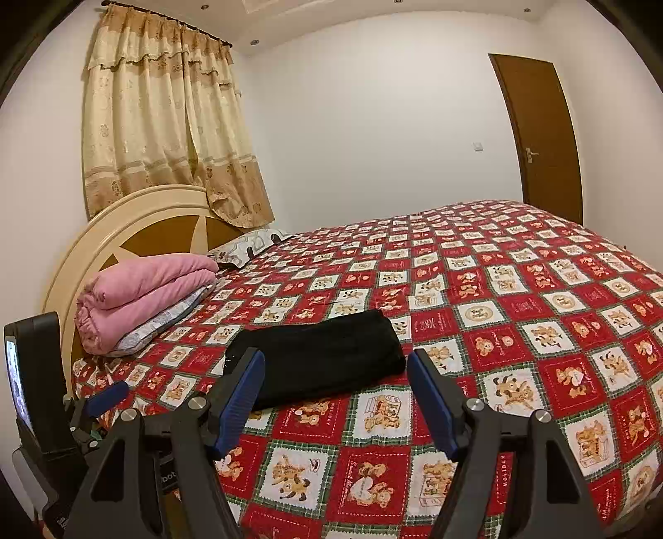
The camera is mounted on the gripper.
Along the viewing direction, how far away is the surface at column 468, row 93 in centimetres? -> 169
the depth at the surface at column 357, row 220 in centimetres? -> 244
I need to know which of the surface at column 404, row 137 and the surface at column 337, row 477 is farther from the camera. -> surface at column 404, row 137
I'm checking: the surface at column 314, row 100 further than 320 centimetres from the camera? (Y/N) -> N
